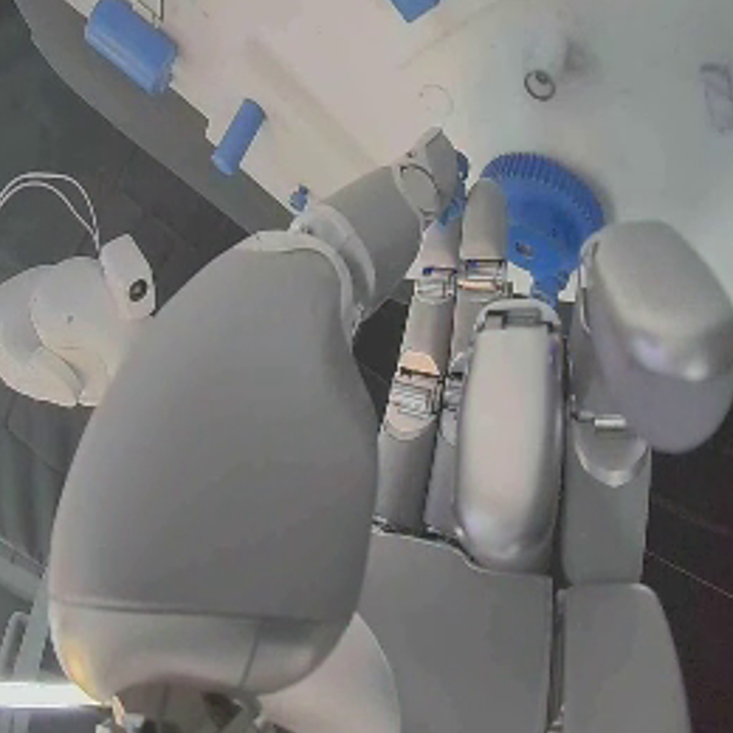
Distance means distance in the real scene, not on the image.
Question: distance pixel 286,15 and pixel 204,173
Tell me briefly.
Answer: Roughly 438 millimetres.

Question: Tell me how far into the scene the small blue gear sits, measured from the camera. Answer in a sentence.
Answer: I'd say 140 millimetres.

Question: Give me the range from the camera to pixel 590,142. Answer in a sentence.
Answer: The depth is 111 millimetres.

